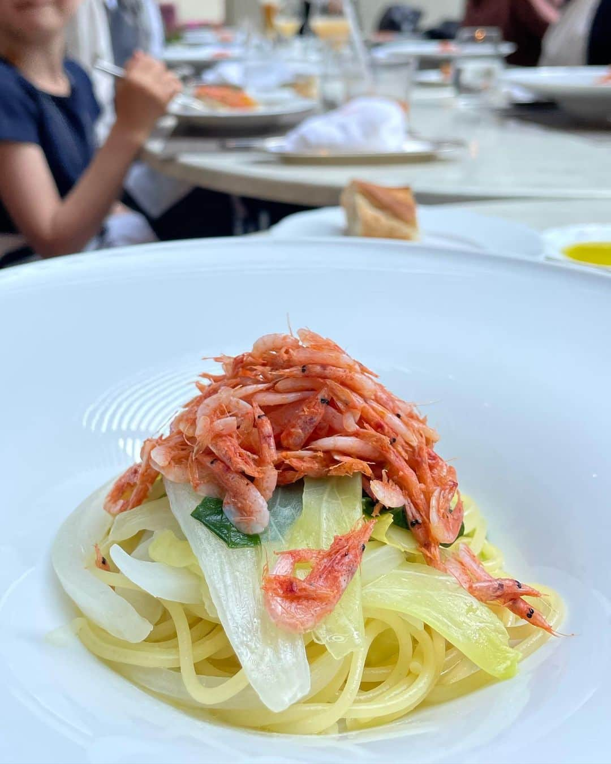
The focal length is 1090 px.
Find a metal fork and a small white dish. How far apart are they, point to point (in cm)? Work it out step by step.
Metal fork: pixel (176, 99), depth ≈ 118.8 cm
Small white dish: pixel (430, 230), depth ≈ 73.9 cm
Difference across the image ≈ 30.5 cm
Depth difference = 118.8 - 73.9 = 44.9 cm
Straight-line distance = √(difference across the image² + depth difference²) = √(30.5² + 44.9²) = 54.3 cm
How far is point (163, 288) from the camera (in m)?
0.61
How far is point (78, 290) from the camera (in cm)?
59.0
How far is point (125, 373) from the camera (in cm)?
56.8
